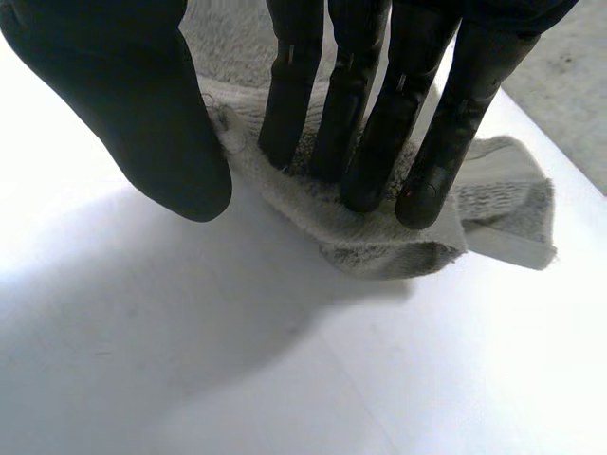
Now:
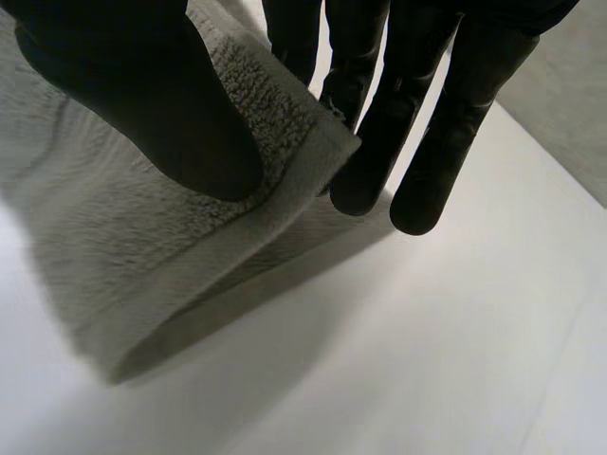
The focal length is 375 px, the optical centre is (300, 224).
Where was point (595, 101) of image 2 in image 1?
out of view
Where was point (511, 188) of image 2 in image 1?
[580, 238]
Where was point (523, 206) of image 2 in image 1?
[596, 262]
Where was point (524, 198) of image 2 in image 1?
[596, 252]
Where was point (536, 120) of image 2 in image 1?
[592, 160]
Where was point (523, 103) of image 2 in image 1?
[577, 139]
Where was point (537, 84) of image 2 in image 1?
[597, 119]
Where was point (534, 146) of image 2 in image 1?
[592, 189]
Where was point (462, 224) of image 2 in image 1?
[537, 284]
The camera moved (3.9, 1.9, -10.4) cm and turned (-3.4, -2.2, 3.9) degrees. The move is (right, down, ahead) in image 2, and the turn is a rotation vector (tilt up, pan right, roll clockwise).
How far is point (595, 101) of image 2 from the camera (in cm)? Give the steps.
Match in image 1: out of view, so can't triangulate
Depth: about 53.3 cm
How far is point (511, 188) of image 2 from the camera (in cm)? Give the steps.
Match in image 1: (580, 238)
Lens distortion: small
Corrected for the turn = (580, 238) rotated by (3.4, 2.2, -3.9) degrees = (603, 196)
Parallax in x = 603 - 511 = 92 px
Pixels from centre = 603 - 300 = 303 px
Depth = (focal length * move right - pixels from centre * move ahead) / parallax = (375 * 3.9 - 303 * (-10.4)) / 92 = (1462.5 - (-3151.2)) / 92 = 4613.7 / 92 = 50.1 cm
